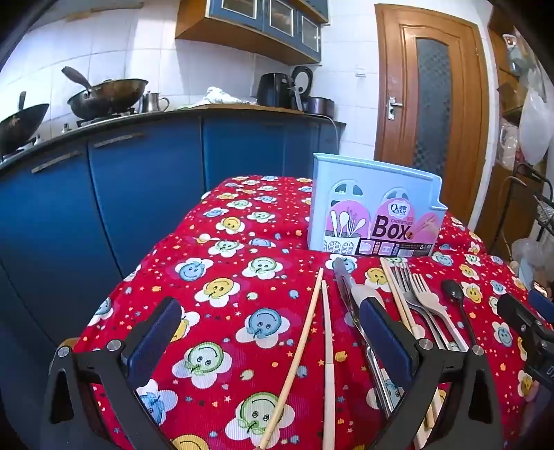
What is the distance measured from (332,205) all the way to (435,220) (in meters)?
0.148

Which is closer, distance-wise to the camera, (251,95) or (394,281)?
(394,281)

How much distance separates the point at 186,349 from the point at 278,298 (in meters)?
0.089

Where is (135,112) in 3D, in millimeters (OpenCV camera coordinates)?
(-641, -586, 727)

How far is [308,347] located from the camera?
14.1 centimetres

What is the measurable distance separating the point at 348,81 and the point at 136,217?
1.668m

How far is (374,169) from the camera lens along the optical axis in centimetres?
20.1

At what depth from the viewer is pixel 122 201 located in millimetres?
499

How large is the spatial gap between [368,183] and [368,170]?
0.015 metres

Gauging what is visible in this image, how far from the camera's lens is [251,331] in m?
0.153

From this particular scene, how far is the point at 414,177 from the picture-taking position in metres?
0.197

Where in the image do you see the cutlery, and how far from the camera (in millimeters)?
(399, 294), 175 millimeters

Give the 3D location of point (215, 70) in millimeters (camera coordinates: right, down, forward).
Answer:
(-353, -1034, 990)

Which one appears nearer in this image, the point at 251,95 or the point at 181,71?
the point at 181,71

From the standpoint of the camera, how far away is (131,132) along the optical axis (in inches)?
17.33

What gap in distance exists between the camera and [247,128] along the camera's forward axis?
771 mm

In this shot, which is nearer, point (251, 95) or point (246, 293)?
point (246, 293)

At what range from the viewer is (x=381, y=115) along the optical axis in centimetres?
121.6
